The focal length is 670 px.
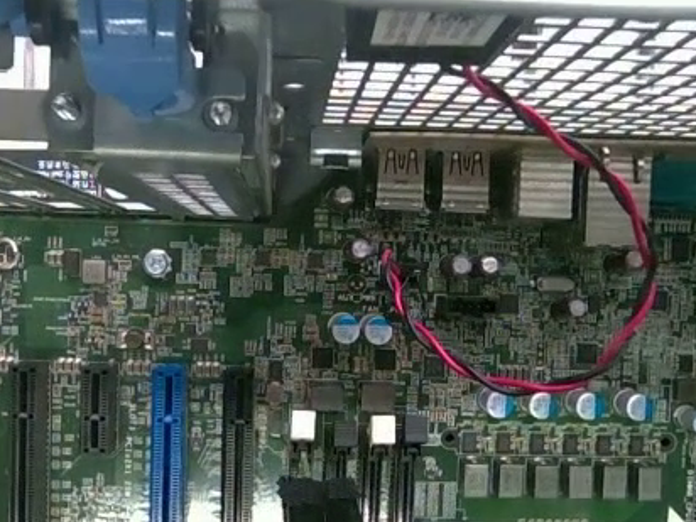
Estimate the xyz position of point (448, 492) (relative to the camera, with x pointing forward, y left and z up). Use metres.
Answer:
(0.199, -0.030, -0.070)

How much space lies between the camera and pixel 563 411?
0.203 metres

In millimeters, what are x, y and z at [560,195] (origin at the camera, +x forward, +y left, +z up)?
(176, -54, 17)

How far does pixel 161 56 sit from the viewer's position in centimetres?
7.3

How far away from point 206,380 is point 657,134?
13.6 cm

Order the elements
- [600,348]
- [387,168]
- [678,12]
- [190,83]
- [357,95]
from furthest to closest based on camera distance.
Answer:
[600,348] > [387,168] > [357,95] > [190,83] > [678,12]

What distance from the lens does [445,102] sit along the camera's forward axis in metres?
0.138

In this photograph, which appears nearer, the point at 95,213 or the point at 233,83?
the point at 233,83

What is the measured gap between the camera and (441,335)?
0.658ft

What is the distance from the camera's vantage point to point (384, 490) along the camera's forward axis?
19.6cm

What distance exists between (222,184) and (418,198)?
0.081 metres

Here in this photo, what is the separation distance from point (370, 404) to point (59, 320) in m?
0.095

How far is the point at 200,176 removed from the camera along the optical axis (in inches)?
4.13

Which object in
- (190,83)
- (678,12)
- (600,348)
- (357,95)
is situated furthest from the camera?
(600,348)

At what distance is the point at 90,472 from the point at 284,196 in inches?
3.93

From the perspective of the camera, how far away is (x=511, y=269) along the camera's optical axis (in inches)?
8.00

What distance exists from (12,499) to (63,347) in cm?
4.8

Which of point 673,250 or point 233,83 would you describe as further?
point 673,250

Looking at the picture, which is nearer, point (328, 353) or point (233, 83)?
point (233, 83)

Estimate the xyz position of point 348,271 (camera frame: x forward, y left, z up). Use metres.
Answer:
(0.198, 0.000, -0.003)

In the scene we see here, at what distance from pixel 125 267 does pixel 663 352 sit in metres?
0.163

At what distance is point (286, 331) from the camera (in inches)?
7.71

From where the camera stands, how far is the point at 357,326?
0.191m
